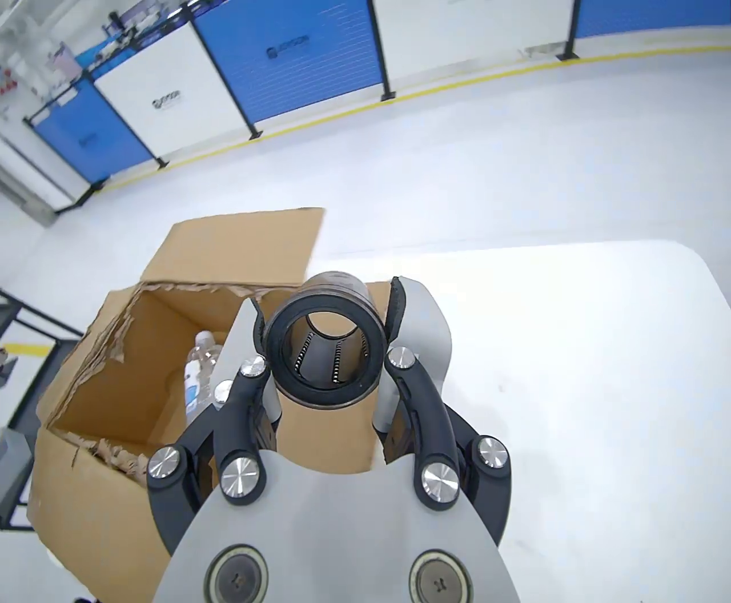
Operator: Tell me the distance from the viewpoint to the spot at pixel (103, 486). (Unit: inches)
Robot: 10.4
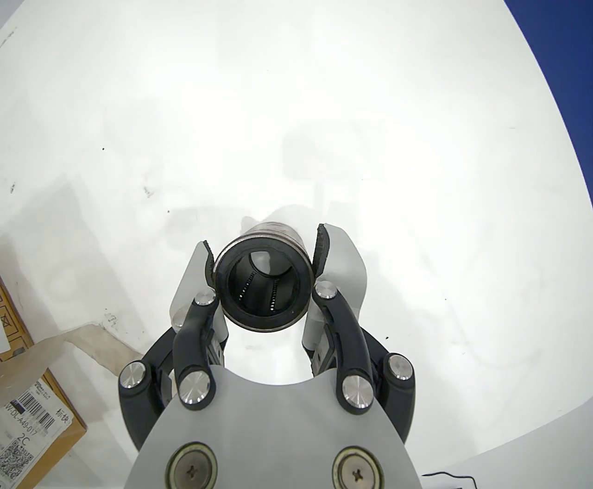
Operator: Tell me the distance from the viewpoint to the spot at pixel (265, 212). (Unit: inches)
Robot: 25.5
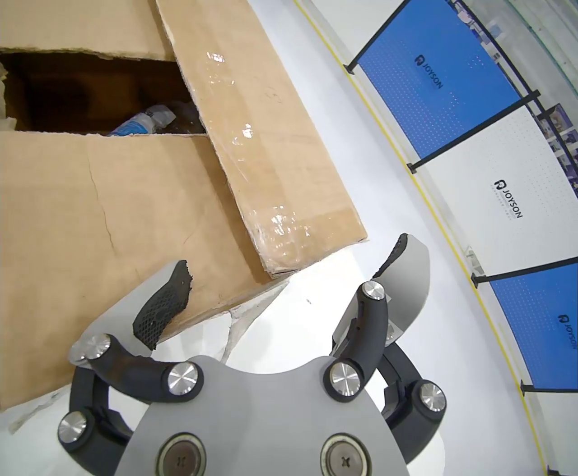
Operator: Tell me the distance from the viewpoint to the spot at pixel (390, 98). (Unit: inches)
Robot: 90.8
